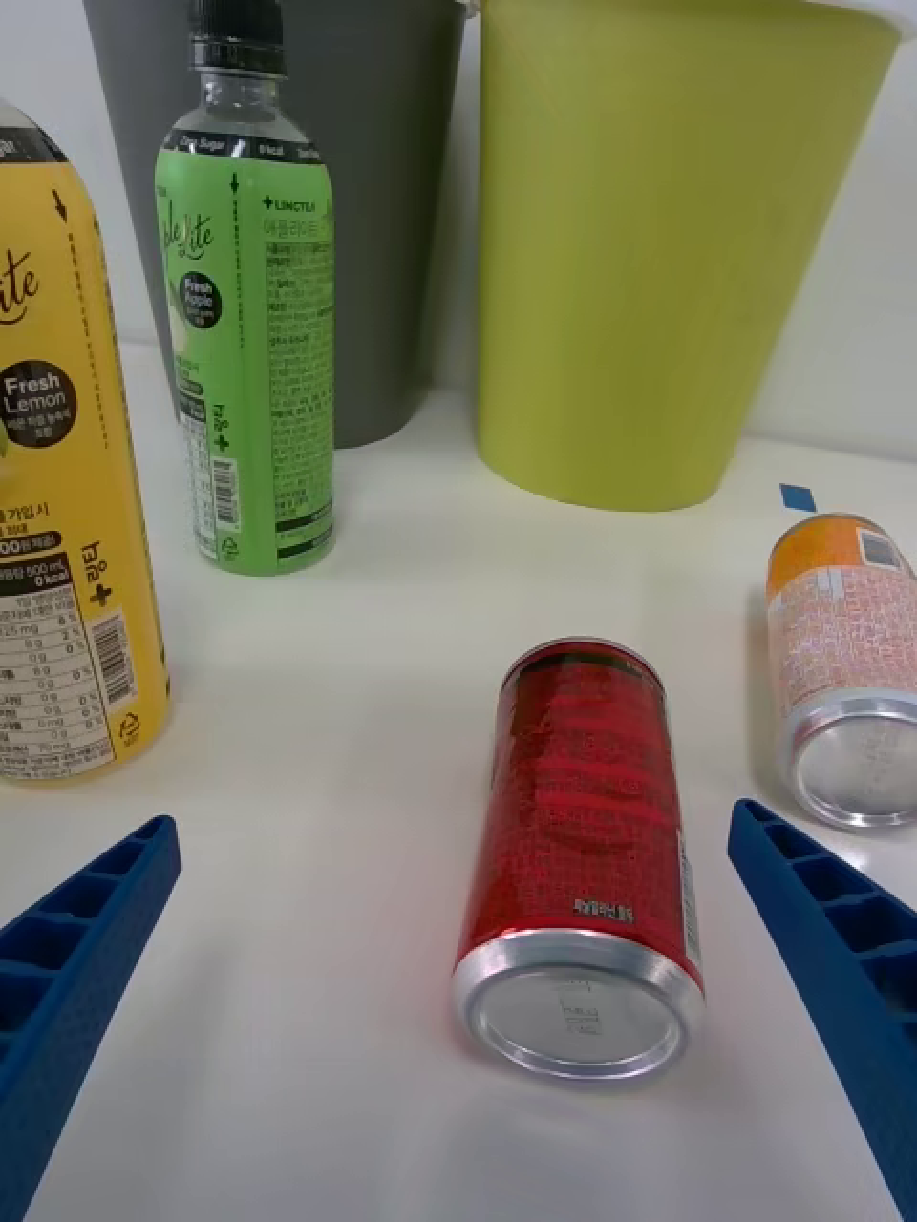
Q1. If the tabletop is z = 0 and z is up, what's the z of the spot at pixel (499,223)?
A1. 13.5 cm

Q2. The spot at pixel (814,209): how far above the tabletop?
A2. 15.7 cm

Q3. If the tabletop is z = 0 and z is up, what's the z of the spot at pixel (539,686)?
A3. 4.8 cm

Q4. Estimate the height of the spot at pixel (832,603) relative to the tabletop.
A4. 4.7 cm

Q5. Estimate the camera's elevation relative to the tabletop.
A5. 17.9 cm

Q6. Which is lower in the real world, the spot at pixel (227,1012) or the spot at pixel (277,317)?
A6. the spot at pixel (227,1012)

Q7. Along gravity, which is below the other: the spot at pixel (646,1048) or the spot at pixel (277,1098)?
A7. the spot at pixel (277,1098)

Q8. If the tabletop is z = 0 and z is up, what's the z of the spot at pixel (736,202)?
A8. 15.8 cm

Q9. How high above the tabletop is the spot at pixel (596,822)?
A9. 5.2 cm

